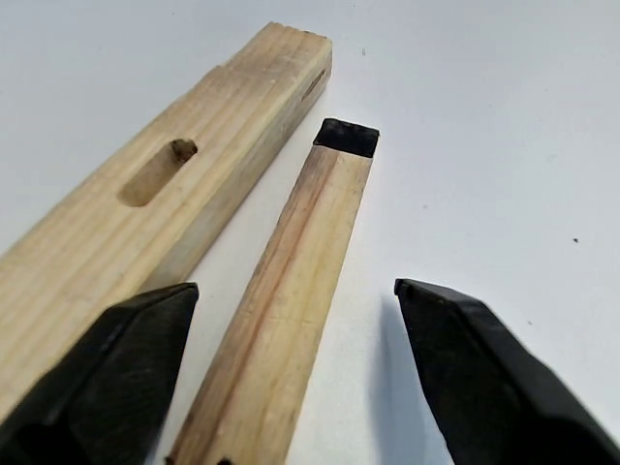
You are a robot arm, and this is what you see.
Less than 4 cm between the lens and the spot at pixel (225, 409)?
no
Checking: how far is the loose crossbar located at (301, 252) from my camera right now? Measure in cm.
9.9
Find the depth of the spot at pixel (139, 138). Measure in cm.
10.7
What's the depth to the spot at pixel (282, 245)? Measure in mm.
100
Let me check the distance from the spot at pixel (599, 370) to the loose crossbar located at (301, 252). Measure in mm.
112
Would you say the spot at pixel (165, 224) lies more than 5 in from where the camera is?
no
